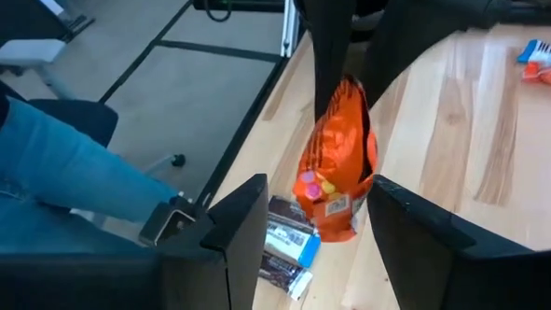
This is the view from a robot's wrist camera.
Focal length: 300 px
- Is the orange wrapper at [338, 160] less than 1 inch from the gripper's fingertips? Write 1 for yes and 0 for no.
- 1
